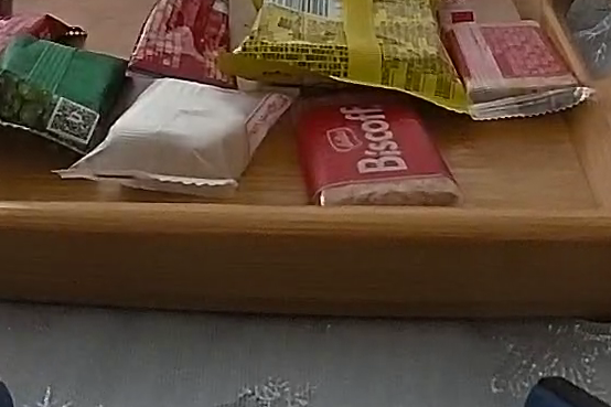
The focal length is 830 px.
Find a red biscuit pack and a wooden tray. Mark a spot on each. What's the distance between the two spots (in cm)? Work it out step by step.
Red biscuit pack: at (368, 149), depth ≈ 21.3 cm
Wooden tray: at (540, 184), depth ≈ 20.9 cm
Offset in the image plane ≈ 4.7 cm
Depth offset = 21.3 - 20.9 = 0.4 cm
Total distance = √(offset in the image plane² + depth offset²) = √(4.7² + 0.4²) = 4.7 cm
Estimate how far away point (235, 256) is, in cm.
17.2
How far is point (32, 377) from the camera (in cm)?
16.8
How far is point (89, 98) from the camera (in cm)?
24.0
